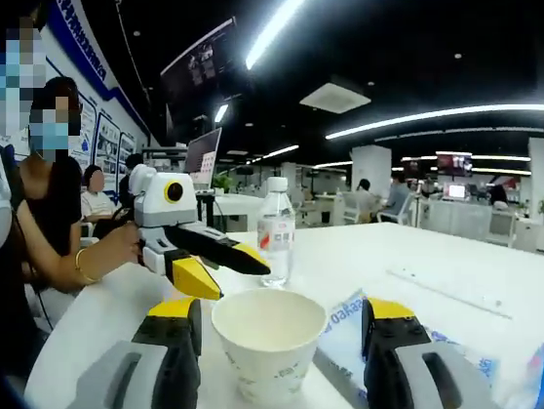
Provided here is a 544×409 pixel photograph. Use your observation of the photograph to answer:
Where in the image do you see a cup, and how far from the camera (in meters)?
(269, 354), 0.085 meters

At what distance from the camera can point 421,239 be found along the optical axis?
2.101ft

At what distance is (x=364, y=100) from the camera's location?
2915mm

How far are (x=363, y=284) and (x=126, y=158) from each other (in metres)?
4.188

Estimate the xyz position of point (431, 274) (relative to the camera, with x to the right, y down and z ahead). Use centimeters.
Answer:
(34.0, 14.8, 32.6)

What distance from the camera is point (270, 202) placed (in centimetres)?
32.3

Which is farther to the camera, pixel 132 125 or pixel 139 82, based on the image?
pixel 132 125

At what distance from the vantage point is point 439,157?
2.240 meters

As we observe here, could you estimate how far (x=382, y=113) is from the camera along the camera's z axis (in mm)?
3602

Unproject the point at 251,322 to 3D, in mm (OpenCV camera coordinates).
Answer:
(-16, 89, 138)

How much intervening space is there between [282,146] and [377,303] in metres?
5.486

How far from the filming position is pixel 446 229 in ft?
3.535

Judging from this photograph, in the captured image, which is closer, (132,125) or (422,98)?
(422,98)

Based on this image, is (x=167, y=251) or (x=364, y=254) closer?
(x=167, y=251)

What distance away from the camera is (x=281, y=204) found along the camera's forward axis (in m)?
0.323

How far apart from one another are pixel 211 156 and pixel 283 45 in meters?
2.367

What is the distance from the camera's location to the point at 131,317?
0.188m

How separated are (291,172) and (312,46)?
3.346m
